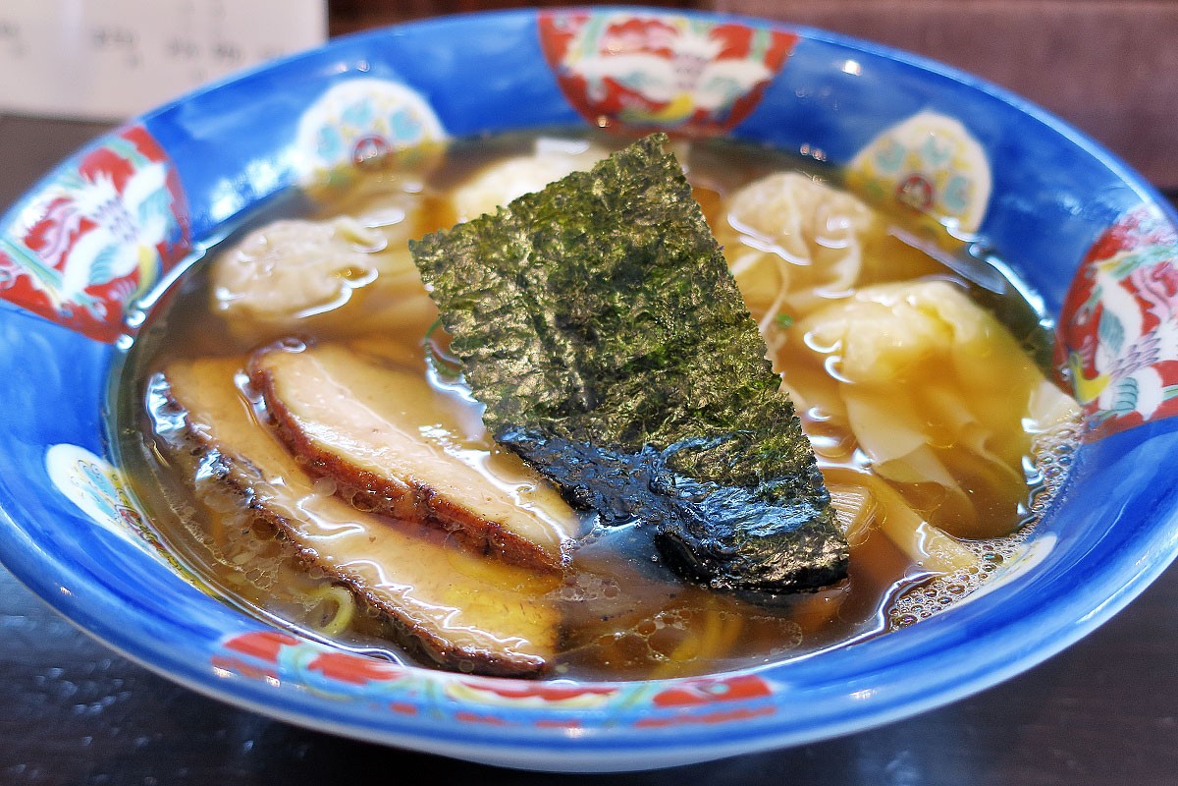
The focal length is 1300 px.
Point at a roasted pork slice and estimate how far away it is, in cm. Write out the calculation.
Pixel: (371, 543)
Endpoints: (163, 388), (544, 667)
Size in pixels = √((544 - 163)² + (667 - 388)²) = 472 px
Real size ≈ 7.7 cm
Depth = focal length × real size / size in pixels = 1300 × 7.7 / 472 = 21.2 cm
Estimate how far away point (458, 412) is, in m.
0.240
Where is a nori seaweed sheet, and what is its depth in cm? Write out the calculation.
Pixel: (636, 371)
Endpoints: (508, 205), (809, 587)
Size in pixels = √((809 - 508)² + (587 - 205)²) = 486 px
Real size ≈ 7.9 cm
Depth = focal length × real size / size in pixels = 1300 × 7.9 / 486 = 21.1 cm
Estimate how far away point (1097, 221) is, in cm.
25.5
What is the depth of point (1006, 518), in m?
0.220
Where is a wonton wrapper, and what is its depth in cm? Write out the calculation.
Pixel: (933, 396)
Endpoints: (838, 302), (1025, 485)
Size in pixels = √((1025 - 838)² + (485 - 302)²) = 262 px
Real size ≈ 5.0 cm
Depth = focal length × real size / size in pixels = 1300 × 5.0 / 262 = 24.8 cm
